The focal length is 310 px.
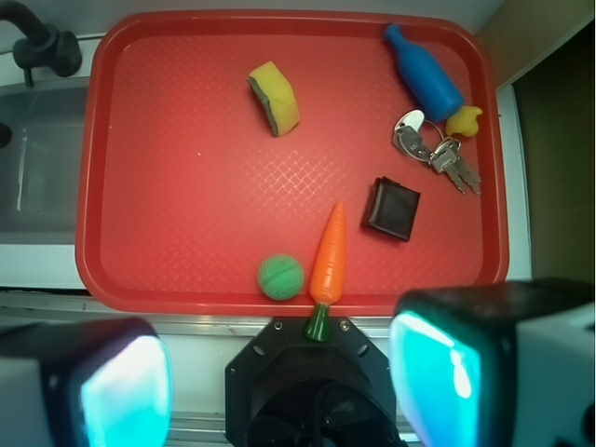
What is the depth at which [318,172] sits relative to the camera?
29.6cm

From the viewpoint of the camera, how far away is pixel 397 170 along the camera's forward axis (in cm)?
29.8

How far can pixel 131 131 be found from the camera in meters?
0.296

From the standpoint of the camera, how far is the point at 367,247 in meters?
0.291

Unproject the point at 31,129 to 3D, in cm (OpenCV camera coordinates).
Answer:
(-26.1, -10.2, 29.6)

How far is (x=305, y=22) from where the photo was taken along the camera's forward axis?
0.299 metres

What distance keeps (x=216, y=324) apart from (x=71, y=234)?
166mm

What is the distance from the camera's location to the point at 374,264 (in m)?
0.290

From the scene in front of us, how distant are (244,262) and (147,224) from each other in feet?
0.324

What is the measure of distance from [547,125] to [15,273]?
0.544 metres

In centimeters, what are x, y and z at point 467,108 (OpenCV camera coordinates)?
(17.4, -11.3, 27.9)

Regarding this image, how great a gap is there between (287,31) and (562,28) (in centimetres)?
24.4

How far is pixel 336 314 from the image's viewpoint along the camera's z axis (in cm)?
27.1

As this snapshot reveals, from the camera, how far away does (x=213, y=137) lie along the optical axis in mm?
297

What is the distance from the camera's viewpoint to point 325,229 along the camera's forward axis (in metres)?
0.286

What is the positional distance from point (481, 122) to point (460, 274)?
0.154 metres

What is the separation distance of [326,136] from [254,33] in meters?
0.131

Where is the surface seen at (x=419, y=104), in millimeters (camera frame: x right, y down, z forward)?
(138, -125, 304)
